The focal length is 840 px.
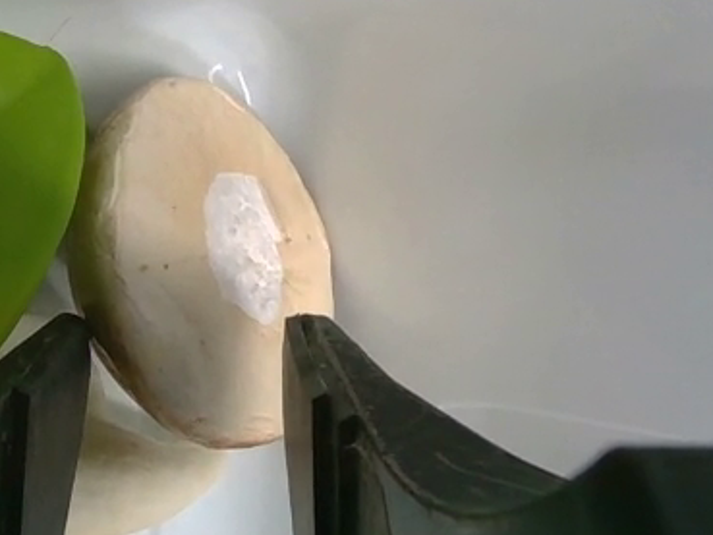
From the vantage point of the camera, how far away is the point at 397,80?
0.180 meters

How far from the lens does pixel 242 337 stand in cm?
15.1

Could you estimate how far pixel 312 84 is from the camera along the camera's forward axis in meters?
0.189

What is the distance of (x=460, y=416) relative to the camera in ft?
0.641

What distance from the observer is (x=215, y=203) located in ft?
0.494

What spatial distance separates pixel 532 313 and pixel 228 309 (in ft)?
0.212

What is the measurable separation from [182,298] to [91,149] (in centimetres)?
3.0

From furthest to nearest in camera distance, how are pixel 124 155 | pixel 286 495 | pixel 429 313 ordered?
pixel 286 495
pixel 429 313
pixel 124 155

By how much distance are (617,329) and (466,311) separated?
0.108 feet

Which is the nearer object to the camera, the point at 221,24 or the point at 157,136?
the point at 157,136

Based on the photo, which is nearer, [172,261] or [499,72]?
[172,261]

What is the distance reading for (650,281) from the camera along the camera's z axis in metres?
0.159

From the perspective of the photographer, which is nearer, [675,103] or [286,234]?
[675,103]

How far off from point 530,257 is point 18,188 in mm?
101

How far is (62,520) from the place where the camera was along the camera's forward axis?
0.111 m

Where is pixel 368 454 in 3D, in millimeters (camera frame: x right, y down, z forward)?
(1, 18, 83)

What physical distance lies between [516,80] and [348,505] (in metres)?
0.108

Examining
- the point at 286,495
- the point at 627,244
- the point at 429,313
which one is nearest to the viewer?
the point at 627,244

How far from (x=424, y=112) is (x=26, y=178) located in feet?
0.290

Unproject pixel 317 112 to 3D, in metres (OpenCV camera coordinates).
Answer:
(-0.009, -0.036, 0.193)

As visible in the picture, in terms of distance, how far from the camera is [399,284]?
0.648ft

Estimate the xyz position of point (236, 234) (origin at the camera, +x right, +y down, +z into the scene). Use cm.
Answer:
(-2.2, -0.6, 15.3)

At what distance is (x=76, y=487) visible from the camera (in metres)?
0.153
